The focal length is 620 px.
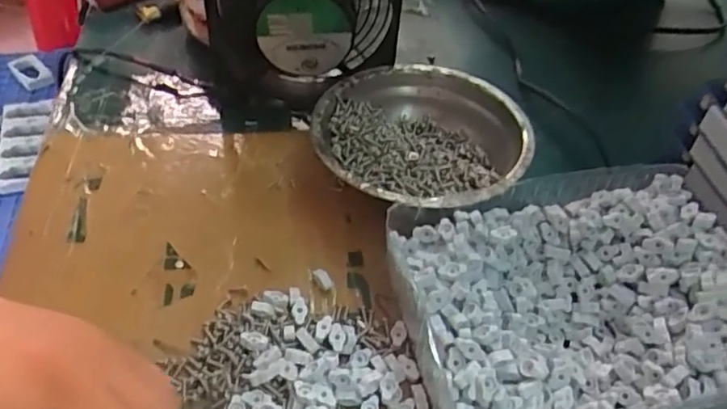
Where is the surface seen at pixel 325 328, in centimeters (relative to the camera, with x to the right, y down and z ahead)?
(-1.8, 6.0, 30.0)

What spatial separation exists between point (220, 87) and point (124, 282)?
7.04 inches

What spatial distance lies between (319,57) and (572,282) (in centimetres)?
20.8

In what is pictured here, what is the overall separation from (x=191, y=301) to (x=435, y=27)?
1.093ft

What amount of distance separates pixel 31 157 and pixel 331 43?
21.98 inches

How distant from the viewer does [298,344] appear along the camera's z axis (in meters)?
0.30

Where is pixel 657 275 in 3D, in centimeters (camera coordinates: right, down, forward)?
(14.4, 3.4, 30.1)

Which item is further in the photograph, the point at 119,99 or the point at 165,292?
the point at 119,99

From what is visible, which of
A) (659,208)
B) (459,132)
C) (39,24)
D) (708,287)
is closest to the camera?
(708,287)

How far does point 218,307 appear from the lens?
0.32 metres

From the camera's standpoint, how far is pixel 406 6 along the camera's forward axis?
0.52m

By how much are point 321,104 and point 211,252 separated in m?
0.11

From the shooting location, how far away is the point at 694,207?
320 mm

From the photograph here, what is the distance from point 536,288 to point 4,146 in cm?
75.0

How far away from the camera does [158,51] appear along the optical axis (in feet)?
1.52

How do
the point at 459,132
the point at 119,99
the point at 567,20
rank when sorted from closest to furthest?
the point at 459,132 < the point at 119,99 < the point at 567,20

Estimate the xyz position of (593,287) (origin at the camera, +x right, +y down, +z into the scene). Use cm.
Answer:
(11.7, 4.2, 31.3)

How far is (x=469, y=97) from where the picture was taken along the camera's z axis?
0.39 metres

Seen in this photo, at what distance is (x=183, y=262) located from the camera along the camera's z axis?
0.34 m

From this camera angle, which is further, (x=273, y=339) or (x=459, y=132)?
(x=459, y=132)

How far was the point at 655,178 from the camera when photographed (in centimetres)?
33.2

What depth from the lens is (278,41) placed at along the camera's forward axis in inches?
15.40
